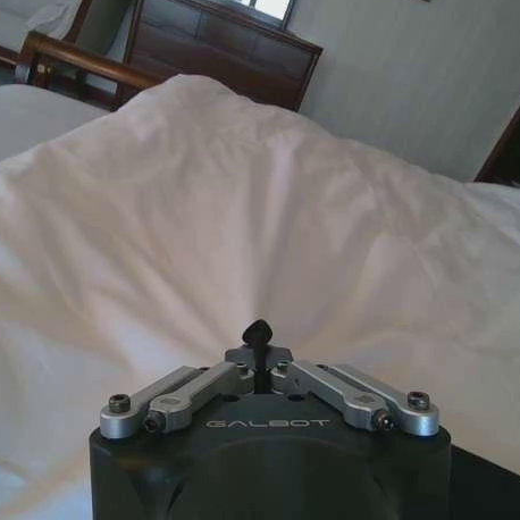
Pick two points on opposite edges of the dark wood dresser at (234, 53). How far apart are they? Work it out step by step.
Actual size ≈ 114.5 cm
Opposite edges: (132, 21), (310, 77)
Size in the image = √((310 − 132)² + (77 − 21)²) = 187 px
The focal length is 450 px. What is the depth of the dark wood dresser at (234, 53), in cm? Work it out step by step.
Distance from the camera = focal length × actual size / size in the image = 450 × 114.5 / 187 = 275.5 cm
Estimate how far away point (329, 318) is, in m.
0.379
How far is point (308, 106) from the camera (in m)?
3.338
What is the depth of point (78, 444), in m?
0.197
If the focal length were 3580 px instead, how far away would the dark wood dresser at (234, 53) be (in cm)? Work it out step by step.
Distance from the camera = focal length × actual size / size in the image = 3580 × 114.5 / 187 = 2192.0 cm
